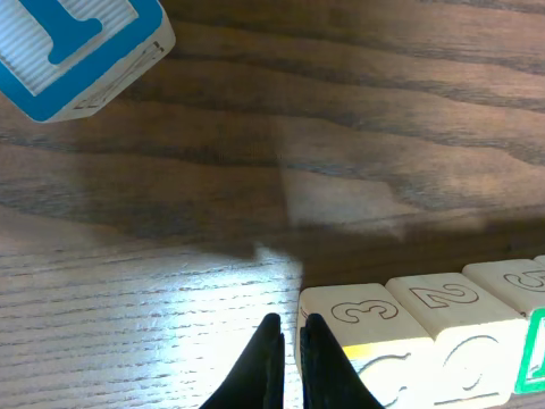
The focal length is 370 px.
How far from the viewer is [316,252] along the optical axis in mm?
116

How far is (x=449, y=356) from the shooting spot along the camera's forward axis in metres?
0.097

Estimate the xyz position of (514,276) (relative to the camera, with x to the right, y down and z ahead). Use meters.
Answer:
(0.080, 0.024, 0.117)

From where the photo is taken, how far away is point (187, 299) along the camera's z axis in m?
0.112

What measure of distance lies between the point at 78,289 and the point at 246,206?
0.052m

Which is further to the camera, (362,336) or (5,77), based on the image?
(362,336)

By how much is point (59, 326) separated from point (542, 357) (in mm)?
141

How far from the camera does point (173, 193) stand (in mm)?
103

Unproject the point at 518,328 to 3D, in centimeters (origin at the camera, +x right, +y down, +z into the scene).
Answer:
(6.9, 3.5, 9.9)

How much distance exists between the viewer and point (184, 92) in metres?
0.096

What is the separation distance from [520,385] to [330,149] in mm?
90

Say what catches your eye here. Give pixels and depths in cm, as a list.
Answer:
- blue-lettered cube (61, 46): 6.3 cm

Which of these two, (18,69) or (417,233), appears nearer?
(18,69)

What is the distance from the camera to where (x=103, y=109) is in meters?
0.094

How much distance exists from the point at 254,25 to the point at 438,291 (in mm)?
93

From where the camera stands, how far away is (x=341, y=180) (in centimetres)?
11.1

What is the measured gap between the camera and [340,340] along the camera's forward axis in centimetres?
9.3
